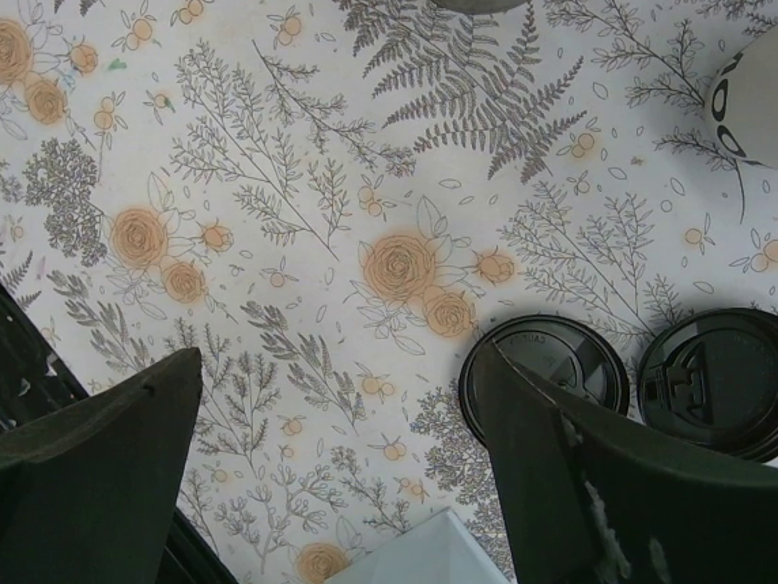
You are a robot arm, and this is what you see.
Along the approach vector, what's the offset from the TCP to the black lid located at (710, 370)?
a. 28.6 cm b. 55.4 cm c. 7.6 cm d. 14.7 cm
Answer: c.
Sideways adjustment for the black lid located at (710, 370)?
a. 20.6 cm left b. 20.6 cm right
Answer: b.
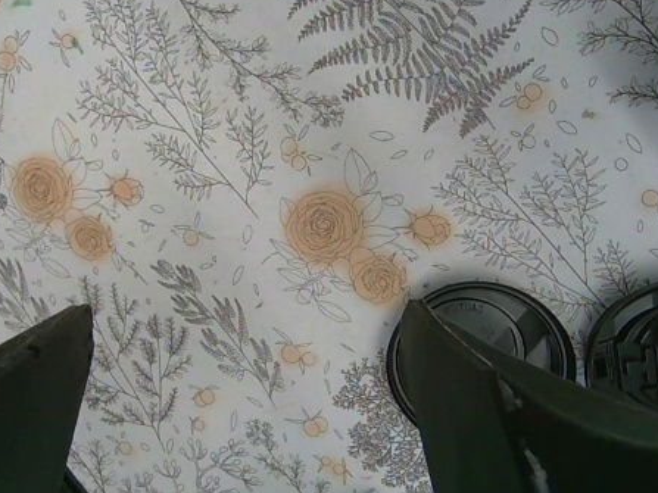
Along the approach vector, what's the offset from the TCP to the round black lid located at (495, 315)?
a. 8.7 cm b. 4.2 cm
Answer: a.
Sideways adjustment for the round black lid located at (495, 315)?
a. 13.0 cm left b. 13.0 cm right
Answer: b.
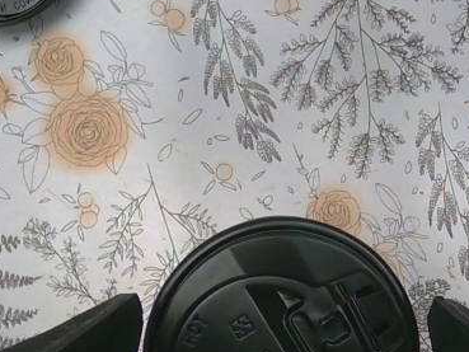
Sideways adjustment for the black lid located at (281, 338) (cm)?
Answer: 0.1 cm left
